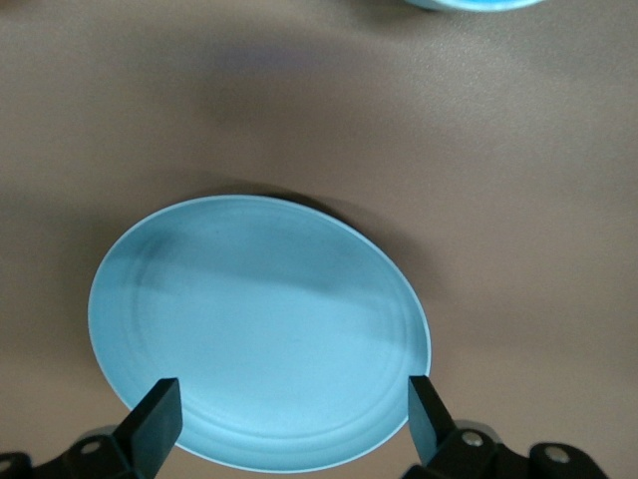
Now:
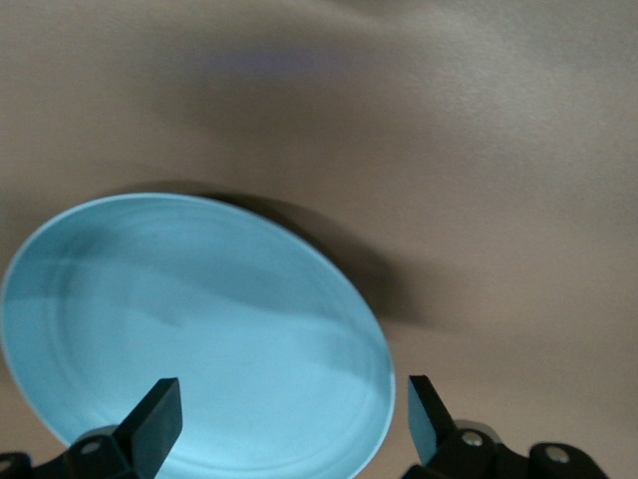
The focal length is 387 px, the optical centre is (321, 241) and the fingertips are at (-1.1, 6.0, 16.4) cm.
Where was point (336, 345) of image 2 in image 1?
[377, 318]
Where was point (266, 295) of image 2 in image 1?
[316, 278]
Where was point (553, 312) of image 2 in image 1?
[561, 281]
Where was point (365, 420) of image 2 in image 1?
[403, 384]
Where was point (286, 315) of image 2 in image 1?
[333, 295]
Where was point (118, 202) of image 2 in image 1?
[187, 206]
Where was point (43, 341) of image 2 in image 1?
[119, 332]
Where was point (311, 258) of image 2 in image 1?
[356, 243]
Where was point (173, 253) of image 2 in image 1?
[234, 246]
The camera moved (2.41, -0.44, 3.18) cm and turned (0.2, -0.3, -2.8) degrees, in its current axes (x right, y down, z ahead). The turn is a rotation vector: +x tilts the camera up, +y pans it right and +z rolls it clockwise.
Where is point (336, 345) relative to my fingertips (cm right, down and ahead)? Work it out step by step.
In image 1: (377, 318)
Lens distortion: small
Corrected for the turn = (377, 318) rotated by (-0.2, 0.3, 2.8) degrees = (375, 322)
Disparity in x = 375 - 336 = 39 px
Pixels from centre = 375 - 321 = 54 px
Depth = (focal length * move right - pixels from centre * move ahead) / disparity = (387 * 2.41 - 54 * 3.18) / 39 = (932.67 - 171.72) / 39 = 760.95 / 39 = 19.5 cm
Right of the camera = (x - centre x) * depth / focal length = (336 - 321) * 19.5 / 387 = 0.8 cm
Down from the camera = (y - centre y) * depth / focal length = (345 - 241) * 19.5 / 387 = 5.2 cm
Offset = (right, down, depth) - fingertips = (0.8, 5.2, 19.5) - (-1.1, 6.0, 16.4) = (1.9, -0.8, 3.1) cm
Is that point where the fingertips would close? no
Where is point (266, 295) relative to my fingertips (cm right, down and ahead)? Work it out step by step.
In image 1: (316, 278)
Lens distortion: small
Corrected for the turn = (316, 278) rotated by (-0.2, 0.3, 2.8) degrees = (316, 279)
Disparity in x = 316 - 266 = 50 px
Pixels from centre = 316 - 321 = -5 px
Depth = (focal length * move right - pixels from centre * move ahead) / disparity = (387 * 2.41 - (-5) * 3.18) / 50 = (932.67 - (-15.9)) / 50 = 948.57 / 50 = 19.0 cm
Right of the camera = (x - centre x) * depth / focal length = (266 - 321) * 19.0 / 387 = -2.7 cm
Down from the camera = (y - centre y) * depth / focal length = (295 - 241) * 19.0 / 387 = 2.7 cm
Offset = (right, down, depth) - fingertips = (-2.7, 2.7, 19.0) - (-1.1, 6.0, 16.4) = (-1.6, -3.3, 2.6) cm
Is that point where the fingertips would close? no
